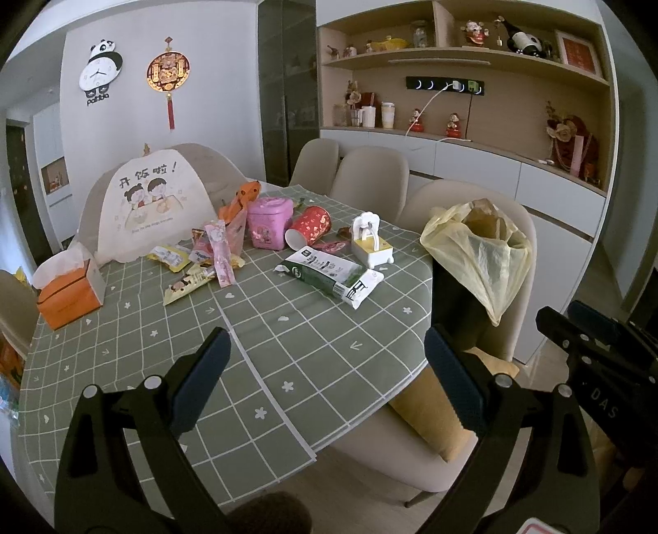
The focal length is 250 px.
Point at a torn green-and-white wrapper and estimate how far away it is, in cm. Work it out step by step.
Pixel: (329, 275)
Edges: (318, 289), (335, 255)
Span in pixels = √((335 − 318)² + (289 − 255)²) = 38 px
Actual span ≈ 6.3 cm
Depth = focal length × actual span / span in pixels = 250 × 6.3 / 38 = 41.4 cm
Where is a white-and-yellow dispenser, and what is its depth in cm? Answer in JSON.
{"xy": [370, 242], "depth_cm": 46.3}
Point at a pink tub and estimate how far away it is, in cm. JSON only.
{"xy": [269, 222], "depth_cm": 46.2}
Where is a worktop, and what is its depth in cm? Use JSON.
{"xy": [263, 353], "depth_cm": 29.1}
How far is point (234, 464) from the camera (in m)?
0.170
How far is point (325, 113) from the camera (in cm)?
149.1
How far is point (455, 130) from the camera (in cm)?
108.6
